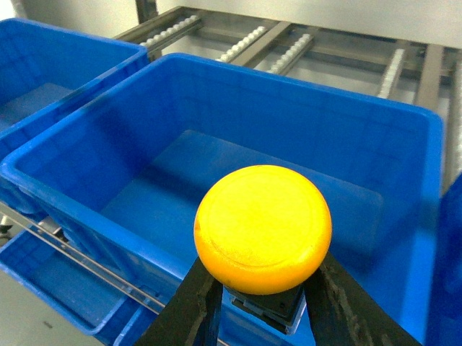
> Grasp planning: width of the yellow button, in cm? Round it.
Roughly 3 cm.
> camera to the yellow button distance pls
Answer in cm. Round it.
Roughly 7 cm from the viewpoint.
> please estimate depth for the blue box at <190, 120>
Answer in cm. Round it.
Close to 57 cm.
